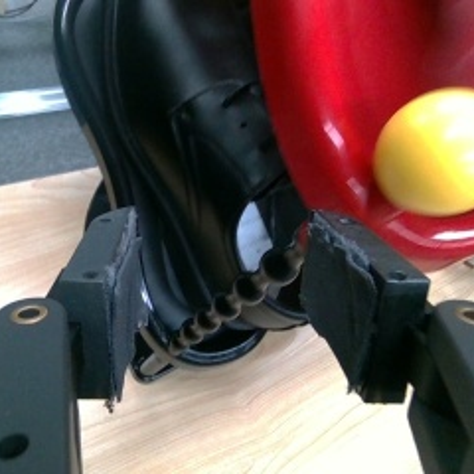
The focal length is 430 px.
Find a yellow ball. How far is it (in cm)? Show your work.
Pixel: (445, 151)
Edges: (448, 87), (448, 214)
Apparent size = 214 - 87 = 127 px
Real size ~ 3.2 cm
Depth = focal length * real size / apparent size = 430 * 3.2 / 127 = 10.8 cm
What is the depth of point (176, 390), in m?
0.40
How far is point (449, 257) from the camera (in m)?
0.14
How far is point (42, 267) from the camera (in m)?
0.42
